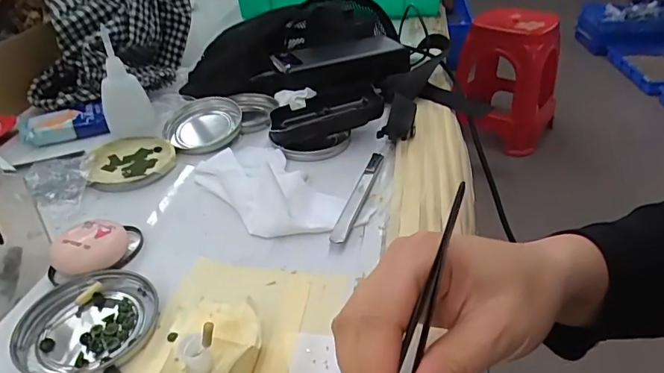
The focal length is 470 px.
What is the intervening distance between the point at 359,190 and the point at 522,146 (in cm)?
172.2

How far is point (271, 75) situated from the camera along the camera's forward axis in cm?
52.3

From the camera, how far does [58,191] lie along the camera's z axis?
39.5 cm

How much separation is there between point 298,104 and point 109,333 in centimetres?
28.4

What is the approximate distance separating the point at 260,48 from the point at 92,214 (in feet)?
0.958

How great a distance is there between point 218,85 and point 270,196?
0.253 m

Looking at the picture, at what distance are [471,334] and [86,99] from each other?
0.481 m

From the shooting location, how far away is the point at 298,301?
0.972ft

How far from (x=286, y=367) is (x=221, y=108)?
0.306 m

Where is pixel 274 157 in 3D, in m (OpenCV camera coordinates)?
(-0.052, -0.027, 0.429)

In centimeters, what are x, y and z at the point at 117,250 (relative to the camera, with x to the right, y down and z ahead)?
(-14.8, 4.4, 32.6)

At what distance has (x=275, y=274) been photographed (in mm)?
320

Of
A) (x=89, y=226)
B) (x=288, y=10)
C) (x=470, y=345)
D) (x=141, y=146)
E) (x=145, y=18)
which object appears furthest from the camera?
(x=288, y=10)

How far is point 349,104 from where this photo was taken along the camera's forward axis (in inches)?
18.79

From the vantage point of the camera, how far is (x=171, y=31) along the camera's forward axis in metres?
0.603

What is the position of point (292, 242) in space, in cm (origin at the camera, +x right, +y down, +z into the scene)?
(-2.9, 4.1, 34.7)

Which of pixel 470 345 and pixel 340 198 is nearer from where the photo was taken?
pixel 470 345

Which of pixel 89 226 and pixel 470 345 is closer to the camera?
pixel 470 345

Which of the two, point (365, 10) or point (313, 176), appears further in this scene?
point (365, 10)

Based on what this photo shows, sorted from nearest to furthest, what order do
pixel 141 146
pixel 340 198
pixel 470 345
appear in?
pixel 470 345
pixel 340 198
pixel 141 146

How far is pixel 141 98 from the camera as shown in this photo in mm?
470

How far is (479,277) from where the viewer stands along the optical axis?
20.7 centimetres

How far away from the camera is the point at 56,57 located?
0.540 metres
